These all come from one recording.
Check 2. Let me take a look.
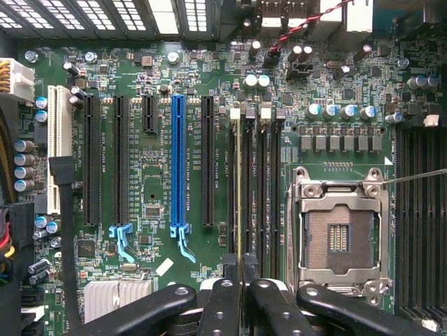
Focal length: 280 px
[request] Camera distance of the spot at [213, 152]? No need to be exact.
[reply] It's about 195mm away.
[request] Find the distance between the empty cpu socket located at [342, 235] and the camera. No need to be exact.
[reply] Looks like 199mm.
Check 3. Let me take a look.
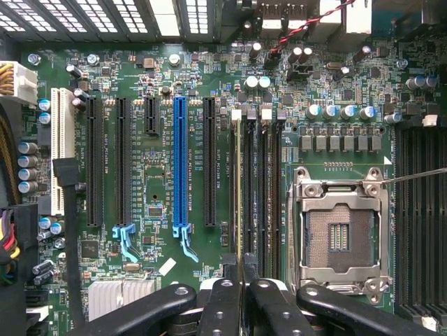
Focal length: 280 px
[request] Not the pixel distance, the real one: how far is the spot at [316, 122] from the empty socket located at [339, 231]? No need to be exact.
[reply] Roughly 82mm.
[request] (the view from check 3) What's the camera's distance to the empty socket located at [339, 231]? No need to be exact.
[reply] The camera is 202mm from the empty socket located at [339, 231].
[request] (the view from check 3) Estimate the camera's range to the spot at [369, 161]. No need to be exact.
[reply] Close to 205mm.
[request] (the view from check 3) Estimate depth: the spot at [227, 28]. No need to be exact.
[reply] About 197mm from the camera.
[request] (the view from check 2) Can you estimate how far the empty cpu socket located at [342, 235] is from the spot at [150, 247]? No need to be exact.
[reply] Around 139mm, point to point.
